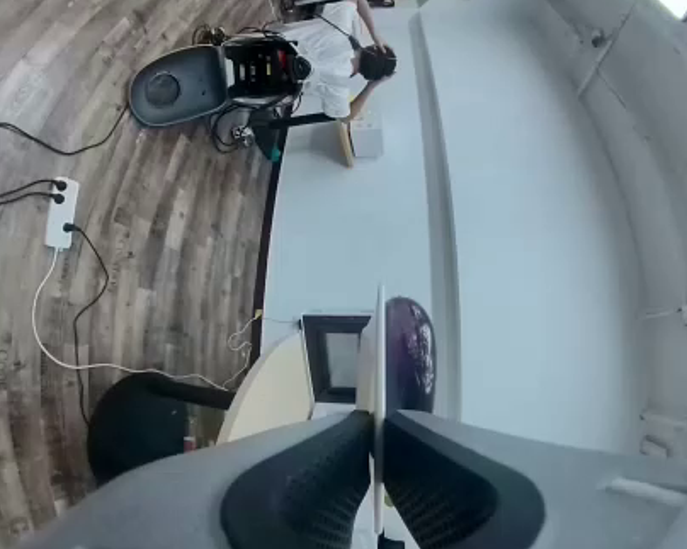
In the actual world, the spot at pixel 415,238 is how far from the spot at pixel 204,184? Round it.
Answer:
145 cm
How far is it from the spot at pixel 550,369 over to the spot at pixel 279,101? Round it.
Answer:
223 cm
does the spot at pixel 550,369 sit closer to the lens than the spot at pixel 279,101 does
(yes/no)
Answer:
no
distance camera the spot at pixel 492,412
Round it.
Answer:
133 cm
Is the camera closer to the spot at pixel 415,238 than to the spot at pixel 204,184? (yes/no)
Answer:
no
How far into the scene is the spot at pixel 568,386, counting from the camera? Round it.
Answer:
125 cm
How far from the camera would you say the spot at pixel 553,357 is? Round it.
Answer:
132 cm
